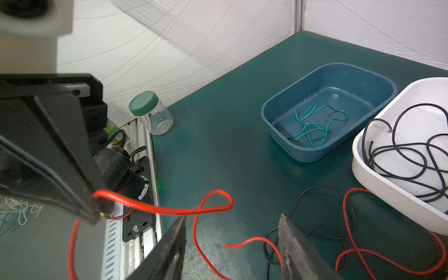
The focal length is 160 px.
Would a gripper entering from the right border of the photo reach the blue bin at (343,85) sooner than one entering from the left border?
A: yes
B: no
=> A
Pulling the green-lidded jar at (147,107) toward the side edge of the photo it's farthest from: right or left?
A: right
B: left
=> A
